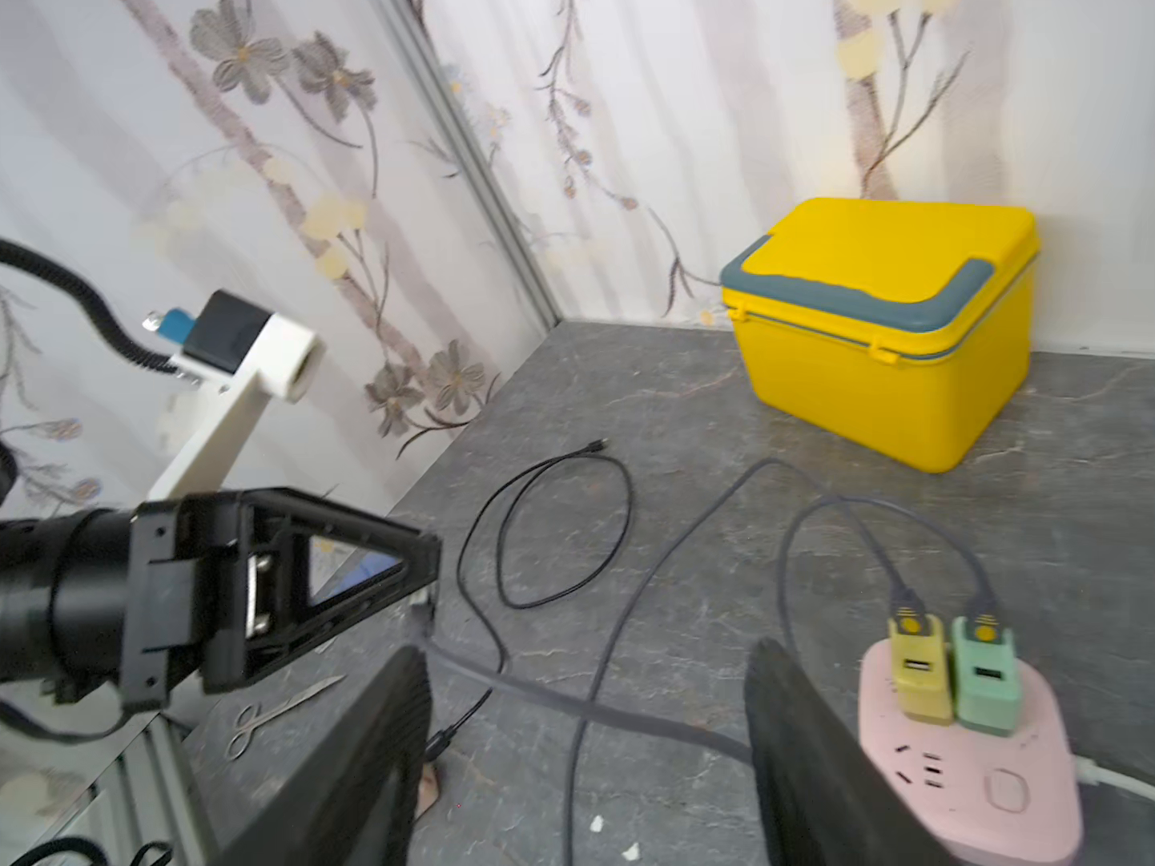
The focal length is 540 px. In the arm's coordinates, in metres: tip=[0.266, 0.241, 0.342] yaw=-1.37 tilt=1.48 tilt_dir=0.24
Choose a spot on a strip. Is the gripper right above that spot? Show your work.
Strip: at (978, 787)
Spot straight below the gripper: below the picture
Offset right in the picture ≈ 0.096 m
Offset up in the picture ≈ 0.080 m
Picture right, in the arm's axes = (cos(yaw), sin(yaw)) = (cos(-1.37), sin(-1.37)) = (0.199, -0.980)
Picture up, in the arm's axes = (-sin(yaw), cos(yaw)) = (0.980, 0.199)
Move = offset right * picture right + offset up * picture up = 0.096 * (0.199, -0.980) + 0.080 * (0.980, 0.199) = (0.098, -0.078) m
Target = tip + move = (0.266, 0.241) + (0.098, -0.078) = (0.364, 0.163) m
Distance to move = sqrt(0.098^2 + (-0.078)^2) = 0.125 m
Lined up (within 0.02 m)? 0.125 >= 0.02, so no
